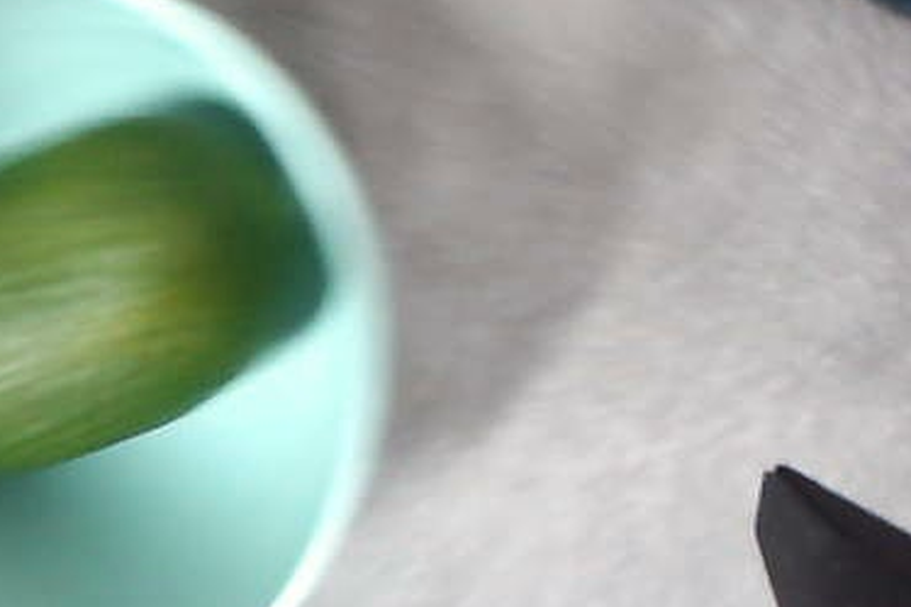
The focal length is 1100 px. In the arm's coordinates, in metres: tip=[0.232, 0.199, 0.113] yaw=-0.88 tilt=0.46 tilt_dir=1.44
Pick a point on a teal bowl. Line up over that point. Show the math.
Teal bowl: pixel (120, 578)
Going straight down, the gripper lands at: (507, 376)
Error right in the picture ≈ -0.065 m
Error up in the picture ≈ -0.036 m
Picture right, in the arm's axes = (cos(yaw), sin(yaw)) = (cos(-0.88), sin(-0.88)) = (0.637, -0.771)
Picture up, in the arm's axes = (-sin(yaw), cos(yaw)) = (0.771, 0.637)
Move = error right × picture right + error up × picture up = -0.065 × (0.637, -0.771) + (-0.036) × (0.771, 0.637) = (-0.069, 0.027) m
Target = tip + move = (0.232, 0.199) + (-0.069, 0.027) = (0.163, 0.226) m
Distance to move = √((-0.069)² + 0.027²) = 0.074 m
Lined up before moving (within 0.02 m)? 0.074 ≥ 0.02, so no
